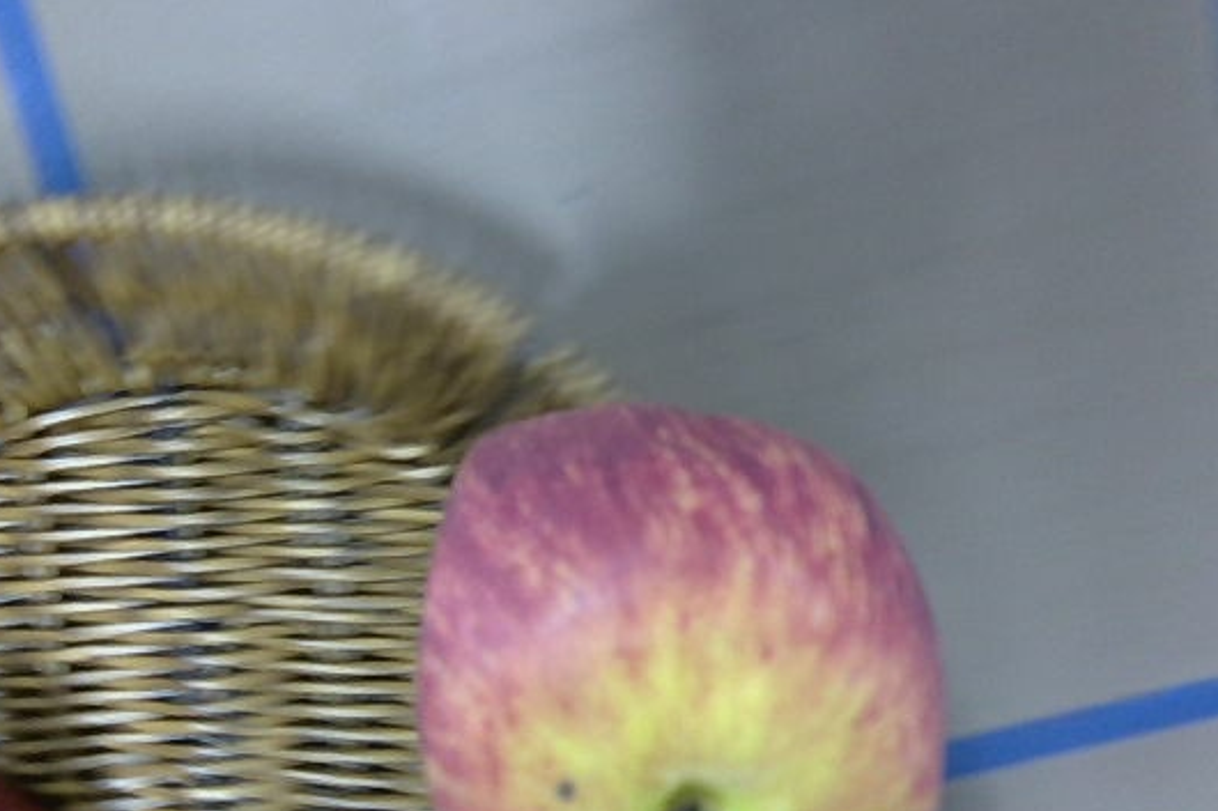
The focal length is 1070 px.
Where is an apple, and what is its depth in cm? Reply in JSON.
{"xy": [681, 678], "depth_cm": 10.3}
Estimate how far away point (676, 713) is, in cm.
10.3
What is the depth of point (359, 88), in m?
0.23
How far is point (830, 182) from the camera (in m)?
0.23
